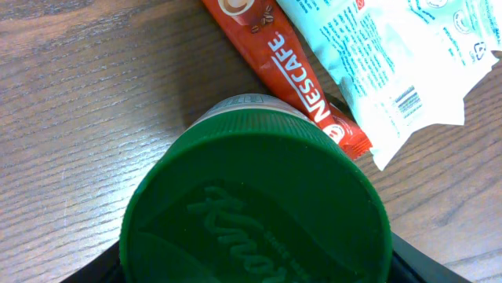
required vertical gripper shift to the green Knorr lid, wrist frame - up by 1.2 inches
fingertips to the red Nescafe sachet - 3.1 inches
